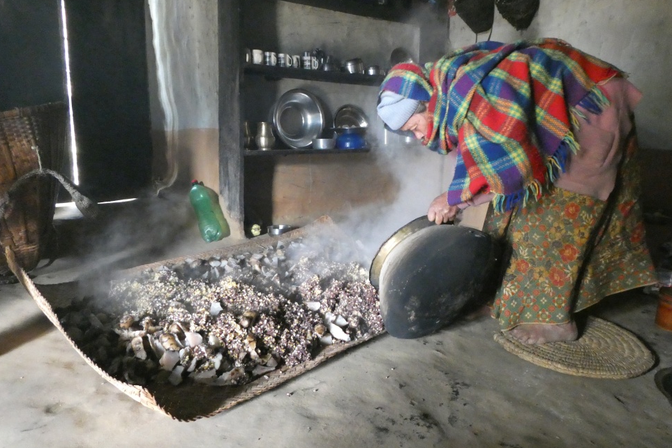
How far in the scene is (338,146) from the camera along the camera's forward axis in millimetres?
3161

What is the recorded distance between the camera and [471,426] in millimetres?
1262

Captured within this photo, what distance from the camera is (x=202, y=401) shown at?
1.28 metres

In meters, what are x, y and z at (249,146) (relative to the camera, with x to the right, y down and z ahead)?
(-0.59, -0.53, 2.91)

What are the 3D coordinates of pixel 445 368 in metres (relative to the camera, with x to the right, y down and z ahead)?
(0.40, 0.53, 1.55)

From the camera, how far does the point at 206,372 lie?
139 cm

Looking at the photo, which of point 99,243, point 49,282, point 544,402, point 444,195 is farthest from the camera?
point 99,243

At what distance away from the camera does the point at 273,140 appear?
290 cm

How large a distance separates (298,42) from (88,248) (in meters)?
2.04

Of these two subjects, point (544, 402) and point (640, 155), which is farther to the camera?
point (640, 155)

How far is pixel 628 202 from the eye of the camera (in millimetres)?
1655

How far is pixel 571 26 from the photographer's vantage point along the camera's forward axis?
268cm

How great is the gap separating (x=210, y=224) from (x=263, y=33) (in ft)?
4.60

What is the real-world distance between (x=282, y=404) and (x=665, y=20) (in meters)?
2.66

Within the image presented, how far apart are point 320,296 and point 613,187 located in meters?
1.21

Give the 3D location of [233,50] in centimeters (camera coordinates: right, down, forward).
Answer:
(-65, -110, 273)

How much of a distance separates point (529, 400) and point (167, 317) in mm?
1330

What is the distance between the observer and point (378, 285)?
1.80 metres

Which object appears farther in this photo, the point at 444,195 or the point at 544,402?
the point at 444,195

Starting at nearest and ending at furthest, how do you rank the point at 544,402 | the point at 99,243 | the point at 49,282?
the point at 544,402
the point at 49,282
the point at 99,243

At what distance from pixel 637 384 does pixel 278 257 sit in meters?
1.63

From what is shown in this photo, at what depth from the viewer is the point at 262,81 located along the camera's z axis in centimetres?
307
